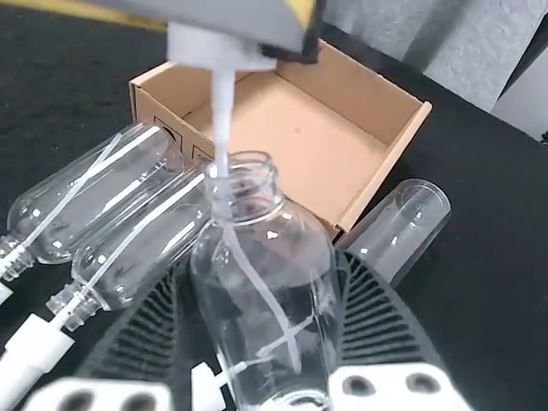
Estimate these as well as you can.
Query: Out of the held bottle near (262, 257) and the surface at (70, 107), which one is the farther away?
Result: surface at (70, 107)
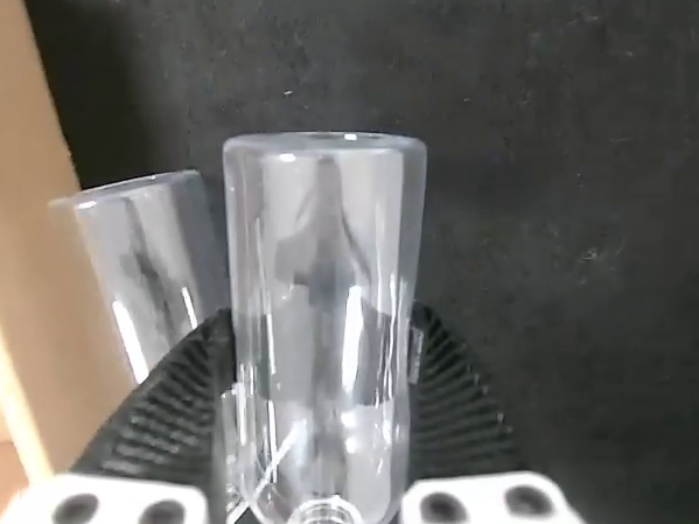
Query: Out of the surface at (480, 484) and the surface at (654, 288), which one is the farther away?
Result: surface at (654, 288)
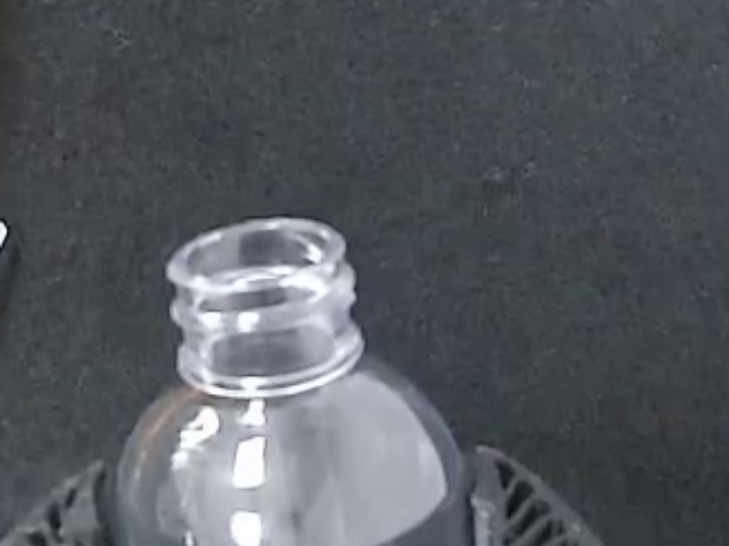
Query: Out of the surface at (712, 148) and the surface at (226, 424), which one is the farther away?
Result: surface at (712, 148)
